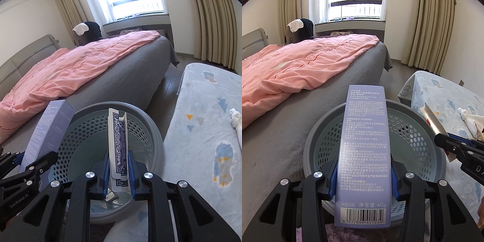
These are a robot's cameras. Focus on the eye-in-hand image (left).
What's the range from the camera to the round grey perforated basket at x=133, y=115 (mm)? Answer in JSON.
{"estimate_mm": 245}
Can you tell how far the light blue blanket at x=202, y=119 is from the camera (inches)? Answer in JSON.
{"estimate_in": 8}
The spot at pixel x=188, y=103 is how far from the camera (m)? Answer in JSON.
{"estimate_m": 0.23}
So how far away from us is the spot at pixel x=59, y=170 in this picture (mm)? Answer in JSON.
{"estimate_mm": 241}
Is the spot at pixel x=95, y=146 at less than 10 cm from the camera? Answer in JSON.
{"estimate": false}
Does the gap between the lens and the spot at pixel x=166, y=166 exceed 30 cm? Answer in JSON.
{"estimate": false}
